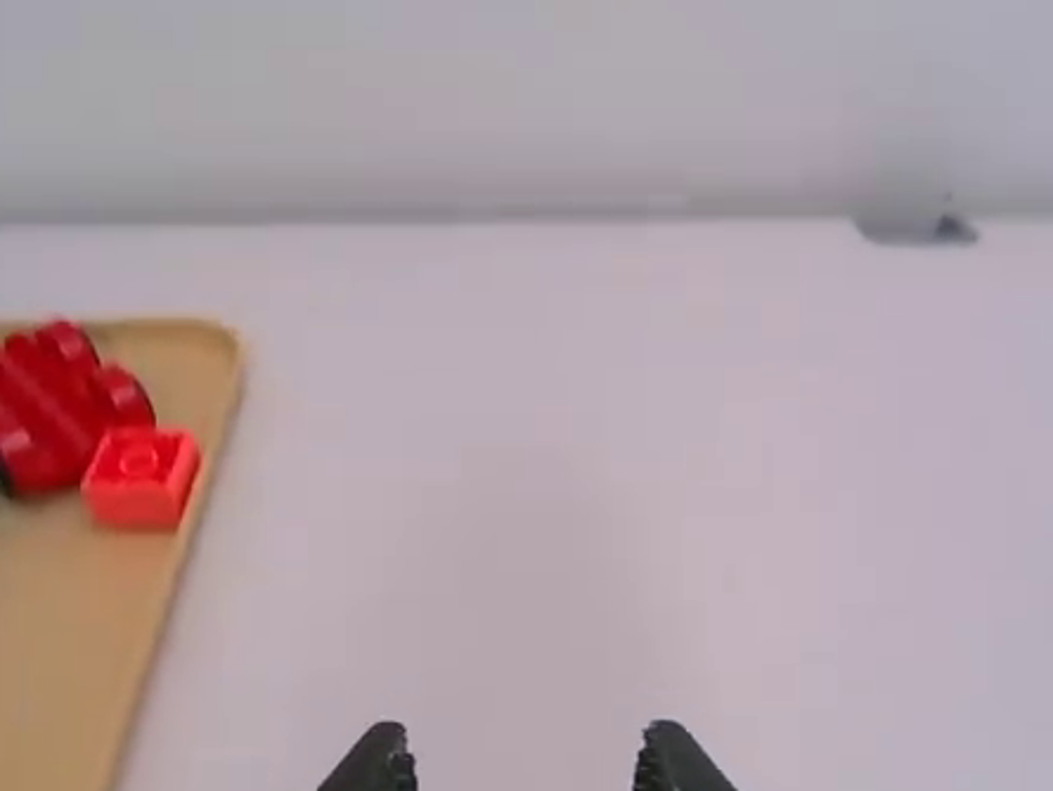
Quick check: the small red block @ (136, 486) wider than 2 inches?
Answer:
No.
What's the range from the camera to the small red block @ (136, 486) (inches)?
Answer:
12.6
